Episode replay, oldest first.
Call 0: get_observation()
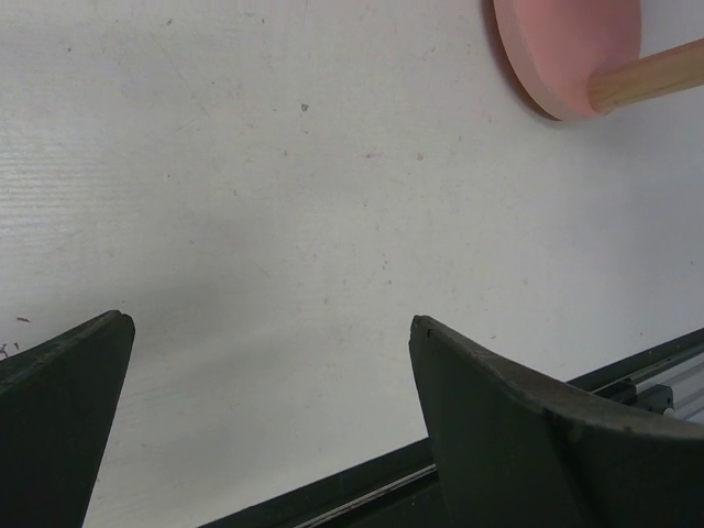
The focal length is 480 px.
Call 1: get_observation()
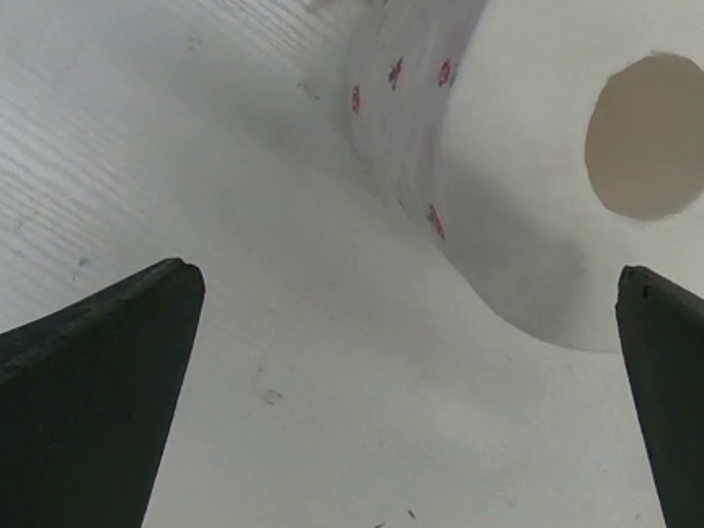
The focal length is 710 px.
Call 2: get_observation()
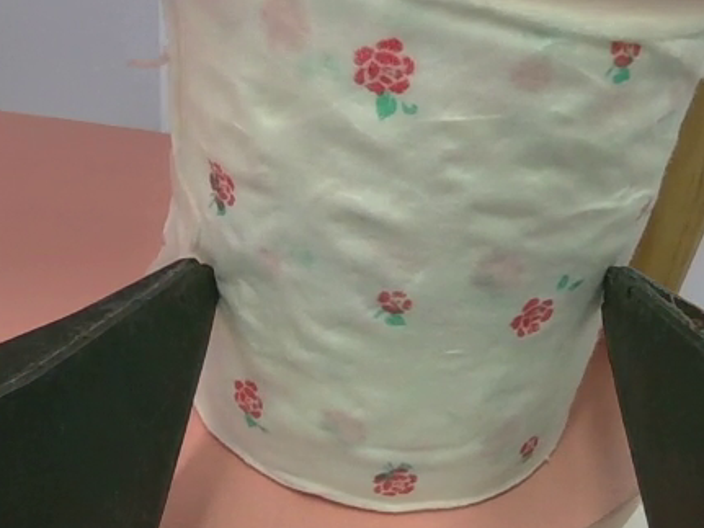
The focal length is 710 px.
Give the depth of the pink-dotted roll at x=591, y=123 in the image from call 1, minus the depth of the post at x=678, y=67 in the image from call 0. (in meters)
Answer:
-0.15
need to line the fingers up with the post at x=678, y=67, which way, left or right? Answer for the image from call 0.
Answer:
right
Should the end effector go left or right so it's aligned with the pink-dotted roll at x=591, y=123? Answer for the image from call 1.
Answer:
right
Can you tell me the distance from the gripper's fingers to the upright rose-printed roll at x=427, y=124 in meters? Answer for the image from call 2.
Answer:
0.05
